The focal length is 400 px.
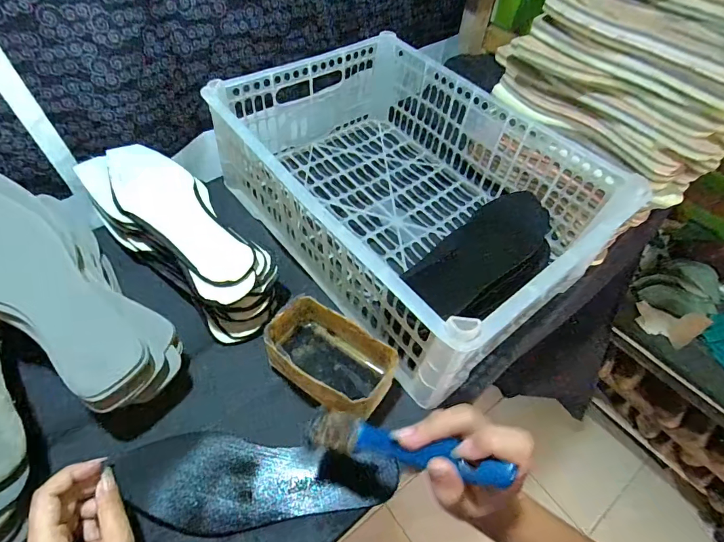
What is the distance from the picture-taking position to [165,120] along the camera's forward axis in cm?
63.7

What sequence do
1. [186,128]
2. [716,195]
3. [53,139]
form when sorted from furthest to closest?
[716,195] > [186,128] > [53,139]

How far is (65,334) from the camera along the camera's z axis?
0.342 m

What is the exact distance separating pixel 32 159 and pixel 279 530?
22.64 inches

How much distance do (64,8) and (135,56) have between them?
89mm

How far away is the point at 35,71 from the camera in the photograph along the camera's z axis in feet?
1.663

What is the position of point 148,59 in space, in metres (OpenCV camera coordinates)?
(-0.307, -0.304, 0.576)

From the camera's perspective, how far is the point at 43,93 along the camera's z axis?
20.67 inches

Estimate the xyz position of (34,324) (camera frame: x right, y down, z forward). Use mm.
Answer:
(-279, 46, 340)

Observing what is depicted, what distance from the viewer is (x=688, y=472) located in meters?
1.022

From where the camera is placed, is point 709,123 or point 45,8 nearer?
point 709,123

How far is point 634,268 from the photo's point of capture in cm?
77.5

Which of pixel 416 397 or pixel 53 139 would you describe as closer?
pixel 416 397

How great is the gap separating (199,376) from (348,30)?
2.333 feet

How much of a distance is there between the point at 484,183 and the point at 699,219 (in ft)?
2.139

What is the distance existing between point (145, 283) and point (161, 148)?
0.930 ft

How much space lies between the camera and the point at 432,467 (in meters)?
0.228

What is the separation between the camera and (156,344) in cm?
36.3

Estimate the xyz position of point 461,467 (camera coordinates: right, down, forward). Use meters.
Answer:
(0.058, 0.114, 0.231)

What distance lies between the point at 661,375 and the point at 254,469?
817mm

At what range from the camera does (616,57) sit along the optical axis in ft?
1.411

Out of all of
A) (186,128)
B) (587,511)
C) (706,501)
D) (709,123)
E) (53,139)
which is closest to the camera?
(709,123)

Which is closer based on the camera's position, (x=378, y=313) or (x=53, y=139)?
(x=378, y=313)
